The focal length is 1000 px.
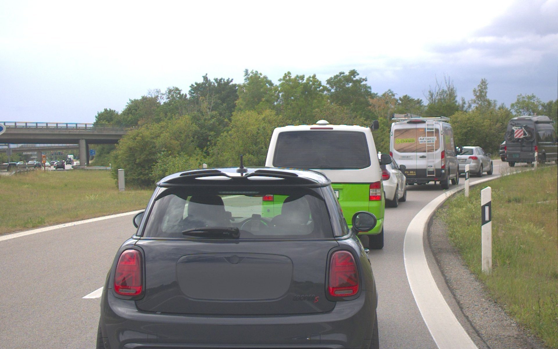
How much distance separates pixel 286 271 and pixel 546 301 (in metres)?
5.29

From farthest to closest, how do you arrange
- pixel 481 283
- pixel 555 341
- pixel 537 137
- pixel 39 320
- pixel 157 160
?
pixel 157 160 > pixel 537 137 > pixel 481 283 > pixel 39 320 > pixel 555 341

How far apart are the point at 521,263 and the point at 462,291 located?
6.52ft

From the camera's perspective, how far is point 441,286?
11340 millimetres

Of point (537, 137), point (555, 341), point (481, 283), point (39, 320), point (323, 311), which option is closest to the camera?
point (323, 311)

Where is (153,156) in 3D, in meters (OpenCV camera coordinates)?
(-7.54, -0.84, 60.44)

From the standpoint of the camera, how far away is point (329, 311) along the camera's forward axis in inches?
227

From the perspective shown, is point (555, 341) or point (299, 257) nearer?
point (299, 257)

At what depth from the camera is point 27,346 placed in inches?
313

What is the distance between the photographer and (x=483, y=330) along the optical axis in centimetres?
906

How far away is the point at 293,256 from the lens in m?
5.81

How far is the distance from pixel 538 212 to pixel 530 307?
1638 centimetres

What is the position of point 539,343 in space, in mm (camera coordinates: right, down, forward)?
(2210, 1442, 8372)

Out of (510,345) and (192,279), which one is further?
(510,345)

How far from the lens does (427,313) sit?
30.9 ft

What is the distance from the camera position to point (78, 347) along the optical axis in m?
7.92

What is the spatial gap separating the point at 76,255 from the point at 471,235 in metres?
6.79

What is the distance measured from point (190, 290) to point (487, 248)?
862 cm

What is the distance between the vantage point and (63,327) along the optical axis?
874 centimetres

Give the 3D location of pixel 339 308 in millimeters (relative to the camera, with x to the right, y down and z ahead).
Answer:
(358, 789, 5773)

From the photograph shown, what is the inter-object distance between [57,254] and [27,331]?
6.33 meters

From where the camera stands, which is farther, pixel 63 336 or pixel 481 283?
pixel 481 283

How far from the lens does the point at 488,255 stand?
45.3 ft
